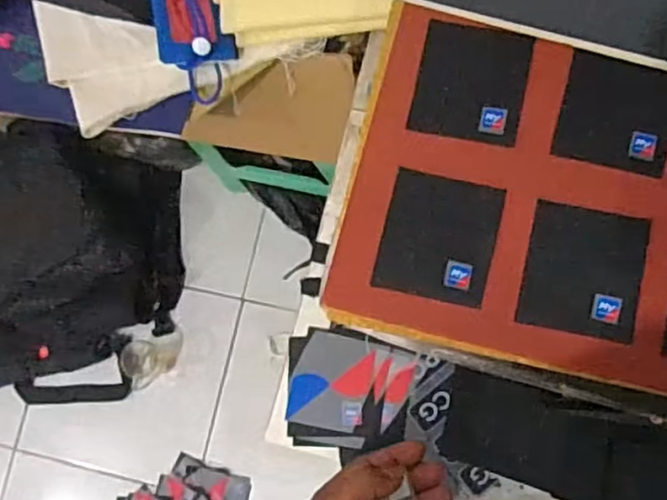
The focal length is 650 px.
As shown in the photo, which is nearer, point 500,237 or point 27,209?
point 500,237

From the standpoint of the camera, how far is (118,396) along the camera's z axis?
138.4 centimetres

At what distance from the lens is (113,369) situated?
4.508ft

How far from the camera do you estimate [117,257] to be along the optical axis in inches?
55.00

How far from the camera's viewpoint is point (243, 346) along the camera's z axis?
1353mm

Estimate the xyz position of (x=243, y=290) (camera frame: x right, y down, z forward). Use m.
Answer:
(-0.173, 0.086, 1.369)

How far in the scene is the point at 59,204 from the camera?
1.37 m

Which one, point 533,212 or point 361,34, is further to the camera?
point 361,34

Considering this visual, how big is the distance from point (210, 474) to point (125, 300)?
388 millimetres

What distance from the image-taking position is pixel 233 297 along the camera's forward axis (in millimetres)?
1368

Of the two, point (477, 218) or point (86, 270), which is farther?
point (86, 270)

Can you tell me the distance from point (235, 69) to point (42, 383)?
37.45 inches

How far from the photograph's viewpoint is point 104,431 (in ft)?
4.50

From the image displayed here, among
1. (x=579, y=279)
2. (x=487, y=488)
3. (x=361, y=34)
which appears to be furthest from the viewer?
(x=361, y=34)

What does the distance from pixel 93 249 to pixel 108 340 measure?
0.18 metres

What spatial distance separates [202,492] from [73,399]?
13.23 inches

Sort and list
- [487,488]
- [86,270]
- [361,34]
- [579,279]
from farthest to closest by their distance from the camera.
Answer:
[86,270]
[361,34]
[487,488]
[579,279]

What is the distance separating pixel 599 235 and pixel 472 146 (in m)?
0.12

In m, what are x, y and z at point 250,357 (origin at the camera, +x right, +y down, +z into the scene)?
(-0.159, 0.220, 1.351)

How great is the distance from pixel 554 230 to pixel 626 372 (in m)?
0.12

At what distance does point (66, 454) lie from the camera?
1387 mm

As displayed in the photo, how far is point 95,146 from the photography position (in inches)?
53.82

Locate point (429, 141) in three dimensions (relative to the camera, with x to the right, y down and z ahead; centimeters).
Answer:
(8.2, -8.8, 53.3)
